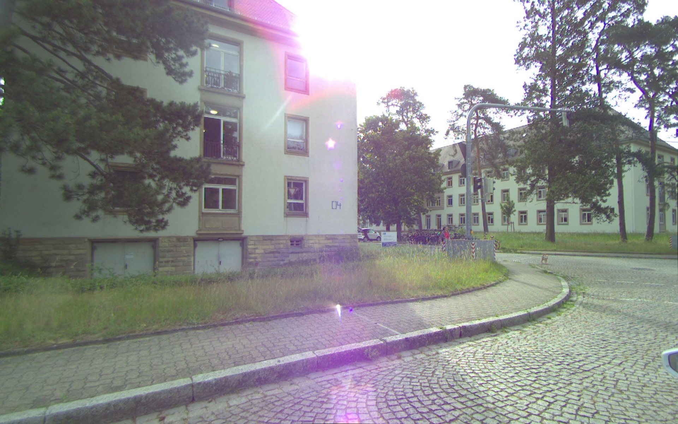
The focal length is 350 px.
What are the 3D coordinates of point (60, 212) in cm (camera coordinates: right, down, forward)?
(-1184, -10, 1464)

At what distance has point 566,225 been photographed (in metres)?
48.7

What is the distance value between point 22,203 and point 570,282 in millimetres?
20271

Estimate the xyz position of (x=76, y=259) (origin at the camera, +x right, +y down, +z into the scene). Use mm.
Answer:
(-11313, 1864, 14860)

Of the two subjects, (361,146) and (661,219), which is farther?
(661,219)

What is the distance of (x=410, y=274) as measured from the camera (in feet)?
26.2

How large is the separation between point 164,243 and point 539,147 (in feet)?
80.8

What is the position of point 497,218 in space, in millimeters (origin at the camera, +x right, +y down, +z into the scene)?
(26026, 694, 58155)

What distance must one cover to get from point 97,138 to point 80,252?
31.5 ft

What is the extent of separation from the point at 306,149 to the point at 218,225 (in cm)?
653

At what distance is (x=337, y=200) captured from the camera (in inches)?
844

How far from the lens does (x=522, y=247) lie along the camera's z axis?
23.7 m

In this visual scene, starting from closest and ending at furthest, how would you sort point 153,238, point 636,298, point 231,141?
1. point 636,298
2. point 153,238
3. point 231,141

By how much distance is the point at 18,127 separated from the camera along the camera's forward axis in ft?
21.9

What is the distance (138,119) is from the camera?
407 inches

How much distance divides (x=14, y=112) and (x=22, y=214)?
33.0ft

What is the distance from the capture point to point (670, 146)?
1897 inches

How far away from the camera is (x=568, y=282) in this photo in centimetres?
1010

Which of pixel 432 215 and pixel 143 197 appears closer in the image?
pixel 143 197

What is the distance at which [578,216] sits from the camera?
47.5 metres

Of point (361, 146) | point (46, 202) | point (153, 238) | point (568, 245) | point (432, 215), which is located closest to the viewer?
point (46, 202)

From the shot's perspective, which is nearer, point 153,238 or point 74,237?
point 74,237

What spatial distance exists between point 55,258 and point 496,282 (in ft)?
55.4
